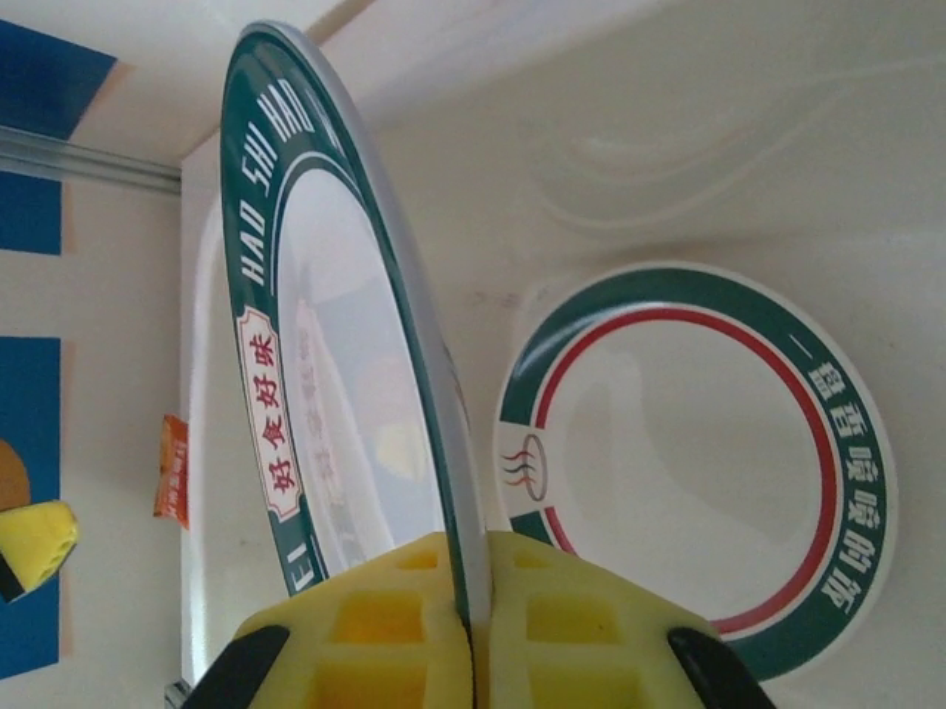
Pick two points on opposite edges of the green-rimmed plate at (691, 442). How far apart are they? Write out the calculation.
Actual size ≈ 17.7 cm
Opposite edges: (528, 340), (888, 561)
Apparent size = sqrt((888 - 528)^2 + (561 - 340)^2) = 422 px
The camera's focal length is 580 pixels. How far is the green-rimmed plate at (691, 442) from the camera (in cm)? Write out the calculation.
Depth = focal length * actual size / apparent size = 580 * 17.7 / 422 = 24.3 cm
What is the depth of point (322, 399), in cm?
16.2
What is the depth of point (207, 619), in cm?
23.7
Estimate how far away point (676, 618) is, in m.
0.066
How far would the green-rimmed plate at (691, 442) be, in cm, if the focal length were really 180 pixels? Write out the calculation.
Depth = focal length * actual size / apparent size = 180 * 17.7 / 422 = 7.5 cm
